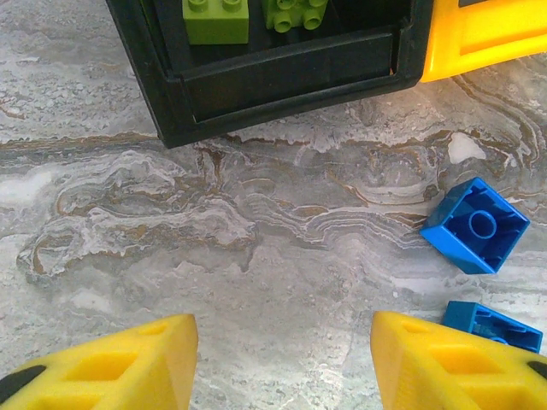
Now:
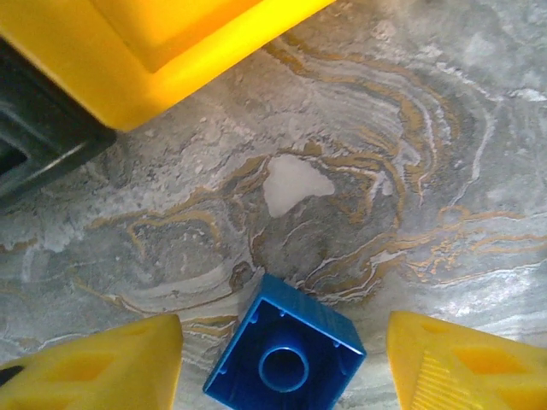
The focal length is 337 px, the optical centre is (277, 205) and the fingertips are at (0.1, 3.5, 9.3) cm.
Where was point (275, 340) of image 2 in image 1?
[475, 209]
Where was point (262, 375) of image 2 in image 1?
[471, 227]
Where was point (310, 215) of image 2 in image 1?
[472, 167]
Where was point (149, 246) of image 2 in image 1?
[378, 162]
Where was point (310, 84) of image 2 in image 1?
[476, 103]
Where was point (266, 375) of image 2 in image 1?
[472, 227]
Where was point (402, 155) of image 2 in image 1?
[521, 148]
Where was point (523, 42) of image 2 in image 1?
out of view
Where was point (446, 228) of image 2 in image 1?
[544, 192]
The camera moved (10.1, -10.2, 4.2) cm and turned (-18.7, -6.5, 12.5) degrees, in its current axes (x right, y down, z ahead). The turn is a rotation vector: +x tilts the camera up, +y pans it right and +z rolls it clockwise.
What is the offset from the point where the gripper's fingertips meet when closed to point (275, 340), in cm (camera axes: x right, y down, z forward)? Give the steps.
Match in image 1: (475, 209)
Lens distortion: small
Corrected for the turn = (475, 209) rotated by (18.7, 6.5, -12.5) degrees = (531, 35)
Shift in y = 35 - 340 = -305 px
Pixels from centre = 35 - 205 = -170 px
Depth = (focal length * move down - pixels from centre * move ahead) / shift = (337 * (-10.2) - (-170) * 4.2) / (-305) = (-3437.4 - (-714)) / (-305) = -2723.4 / (-305) = 8.9 cm
Right of the camera = (x - centre x) * depth / focal length = (275 - 277) * 8.9 / 337 = -0.1 cm
Down from the camera = (y - centre y) * depth / focal length = (340 - 205) * 8.9 / 337 = 3.6 cm
From the fingertips = (right, down, depth) - fingertips = (-0.1, 3.6, 8.9) - (0.1, 3.5, 9.3) = (-0.2, 0.1, -0.4) cm
Would closing now pinch that exact spot? yes
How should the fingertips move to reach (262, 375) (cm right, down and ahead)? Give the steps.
Match in image 1: (471, 227)
Lens distortion: small
Corrected for the turn = (471, 227) rotated by (18.7, 6.5, -12.5) degrees = (526, 59)
Shift in y = 59 - 375 = -316 px
Pixels from centre = 59 - 205 = -146 px
Depth = (focal length * move down - pixels from centre * move ahead) / shift = (337 * (-10.2) - (-146) * 4.2) / (-316) = (-3437.4 - (-613.2)) / (-316) = -2824.2 / (-316) = 8.9 cm
Right of the camera = (x - centre x) * depth / focal length = (262 - 277) * 8.9 / 337 = -0.4 cm
Down from the camera = (y - centre y) * depth / focal length = (375 - 205) * 8.9 / 337 = 4.5 cm
From the fingertips = (right, down, depth) - fingertips = (-0.4, 4.5, 8.9) - (0.1, 3.5, 9.3) = (-0.5, 1.0, -0.4) cm
Would closing now pinch that exact spot? yes
